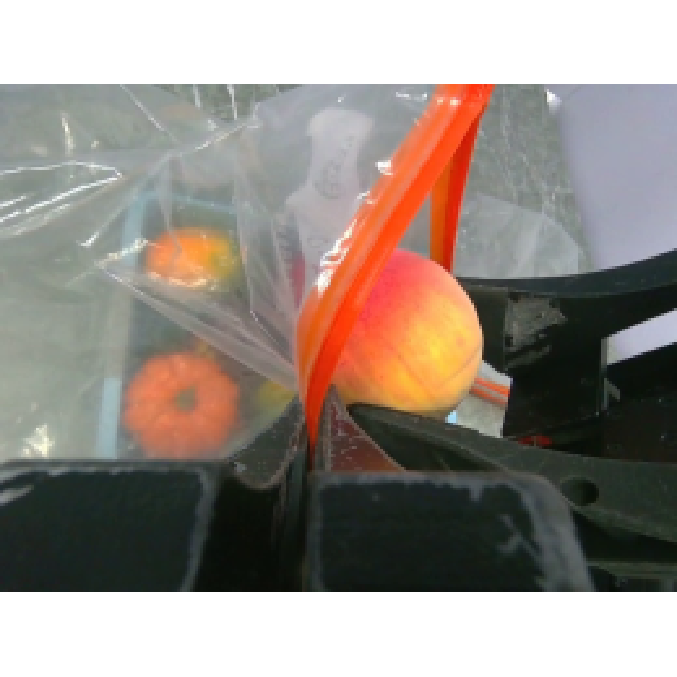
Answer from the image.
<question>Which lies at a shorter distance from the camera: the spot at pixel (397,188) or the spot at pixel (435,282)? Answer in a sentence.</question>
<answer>The spot at pixel (397,188) is in front.</answer>
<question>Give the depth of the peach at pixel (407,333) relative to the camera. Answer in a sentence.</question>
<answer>It's roughly 14.9cm from the lens.</answer>
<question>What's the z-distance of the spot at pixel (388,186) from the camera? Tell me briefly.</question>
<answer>Depth: 10.7cm.</answer>
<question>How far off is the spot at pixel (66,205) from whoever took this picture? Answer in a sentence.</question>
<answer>It's 35.7cm away.</answer>
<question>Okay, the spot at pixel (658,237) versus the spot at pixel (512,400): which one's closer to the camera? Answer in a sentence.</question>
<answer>I'd say the spot at pixel (512,400).</answer>
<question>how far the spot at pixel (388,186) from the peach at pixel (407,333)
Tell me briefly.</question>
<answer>Straight line: 5.8cm.</answer>
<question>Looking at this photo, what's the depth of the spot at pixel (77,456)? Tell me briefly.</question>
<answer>32.2cm, roughly.</answer>
